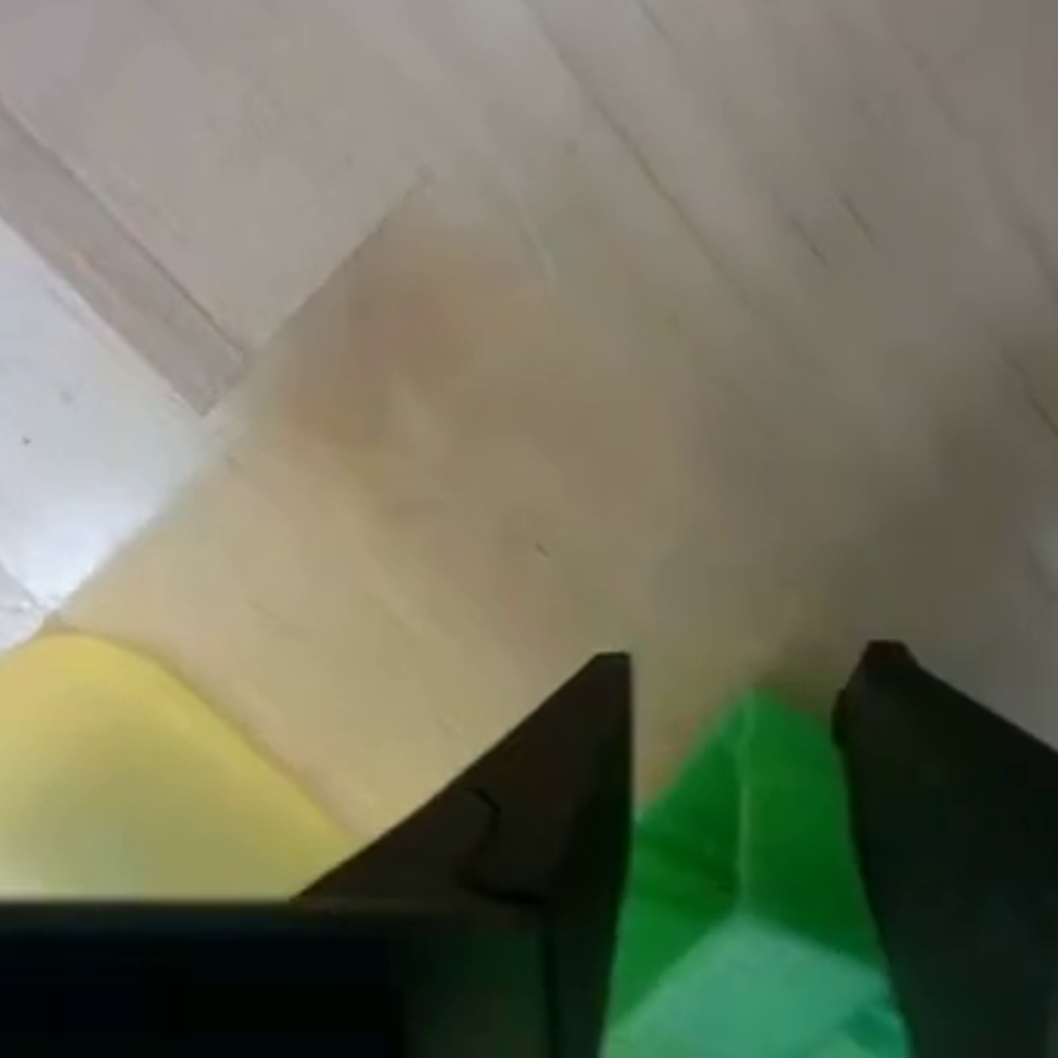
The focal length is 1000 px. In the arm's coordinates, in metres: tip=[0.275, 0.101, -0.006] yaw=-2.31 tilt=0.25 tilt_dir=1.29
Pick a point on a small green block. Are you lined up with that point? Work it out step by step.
Small green block: at (748, 871)
Where the gripper would land: (742, 655)
Gap right in the picture ≈ 0.004 m
Gap up in the picture ≈ -0.004 m
Picture right, in the arm's axes = (cos(yaw), sin(yaw)) = (cos(-2.31), sin(-2.31)) = (-0.674, -0.739)
Picture up, in the arm's axes = (-sin(yaw), cos(yaw)) = (0.739, -0.674)
Move = gap right · picture right + gap up · picture up = 0.004 · (-0.674, -0.739) + (-0.004) · (0.739, -0.674) = (-0.006, 0.000) m
New position = tip + move = (0.275, 0.101) + (-0.006, 0.000) = (0.269, 0.101) m
Distance to move = √((-0.006)² + 0.000²) = 0.006 m
Lined up (within 0.02 m)? 0.006 < 0.02, so yes
